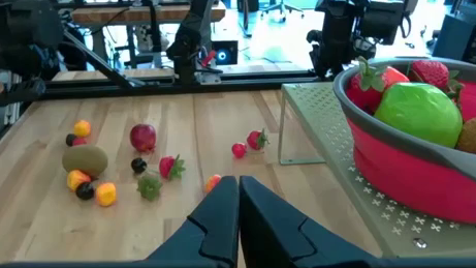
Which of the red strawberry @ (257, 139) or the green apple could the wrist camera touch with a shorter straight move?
the green apple

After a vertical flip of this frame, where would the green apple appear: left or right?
right

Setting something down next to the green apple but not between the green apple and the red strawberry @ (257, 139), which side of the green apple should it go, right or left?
right

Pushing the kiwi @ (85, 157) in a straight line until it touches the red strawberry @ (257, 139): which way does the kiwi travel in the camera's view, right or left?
right

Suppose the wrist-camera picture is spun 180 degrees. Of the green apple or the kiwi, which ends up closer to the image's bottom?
the green apple

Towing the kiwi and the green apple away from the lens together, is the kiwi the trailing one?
no

